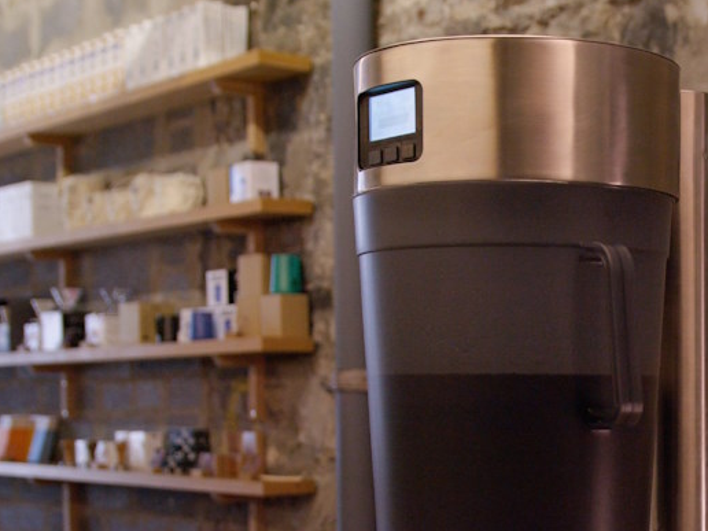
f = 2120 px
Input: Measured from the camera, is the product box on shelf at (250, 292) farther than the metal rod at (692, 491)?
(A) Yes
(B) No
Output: A
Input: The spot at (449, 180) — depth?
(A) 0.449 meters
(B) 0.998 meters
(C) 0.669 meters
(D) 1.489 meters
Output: D
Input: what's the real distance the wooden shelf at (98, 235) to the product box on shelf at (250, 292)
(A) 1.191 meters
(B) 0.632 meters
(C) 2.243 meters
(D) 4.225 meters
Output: B
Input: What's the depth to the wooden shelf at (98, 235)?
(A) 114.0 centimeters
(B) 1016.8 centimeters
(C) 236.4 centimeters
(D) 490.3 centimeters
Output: D
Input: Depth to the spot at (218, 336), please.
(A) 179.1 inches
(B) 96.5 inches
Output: A
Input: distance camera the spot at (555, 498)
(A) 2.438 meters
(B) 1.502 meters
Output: B
